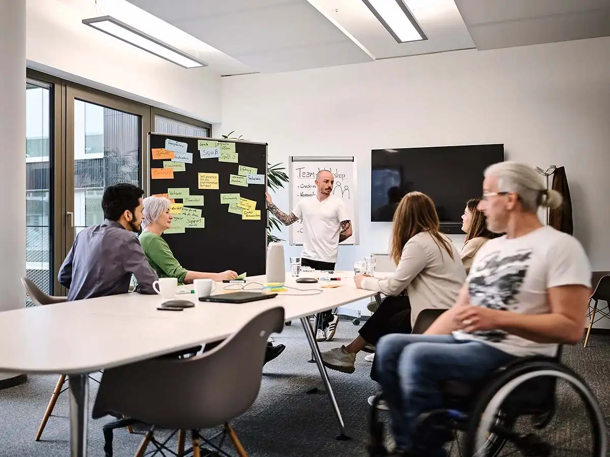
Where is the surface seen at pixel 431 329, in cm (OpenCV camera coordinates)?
(45, 36, 215)

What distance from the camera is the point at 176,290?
105 inches

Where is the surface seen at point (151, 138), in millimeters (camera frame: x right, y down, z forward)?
(-1105, -645, 4309)

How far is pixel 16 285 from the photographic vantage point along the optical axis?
393 cm

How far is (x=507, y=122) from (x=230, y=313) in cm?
484

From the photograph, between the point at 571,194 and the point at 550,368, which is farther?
the point at 571,194

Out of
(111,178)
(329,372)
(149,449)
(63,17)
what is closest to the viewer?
(149,449)

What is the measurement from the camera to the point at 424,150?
6.43 metres

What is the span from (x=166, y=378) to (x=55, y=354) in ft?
1.02

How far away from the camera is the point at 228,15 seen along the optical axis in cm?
471

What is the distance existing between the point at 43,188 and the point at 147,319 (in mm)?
3675

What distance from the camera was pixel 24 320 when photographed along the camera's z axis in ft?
6.88

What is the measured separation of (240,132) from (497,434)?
609cm

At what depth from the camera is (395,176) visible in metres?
6.55

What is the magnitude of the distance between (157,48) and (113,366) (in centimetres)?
450

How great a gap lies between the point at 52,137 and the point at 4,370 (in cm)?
425

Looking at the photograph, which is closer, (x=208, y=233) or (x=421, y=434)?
(x=421, y=434)

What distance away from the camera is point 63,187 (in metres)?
5.34

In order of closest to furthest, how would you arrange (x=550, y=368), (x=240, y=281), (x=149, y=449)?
(x=550, y=368) < (x=149, y=449) < (x=240, y=281)

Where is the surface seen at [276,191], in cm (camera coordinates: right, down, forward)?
(-33, -44, 710)

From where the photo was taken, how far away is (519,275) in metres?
1.79

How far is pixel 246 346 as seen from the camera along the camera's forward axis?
5.70ft

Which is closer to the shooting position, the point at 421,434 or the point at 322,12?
the point at 421,434
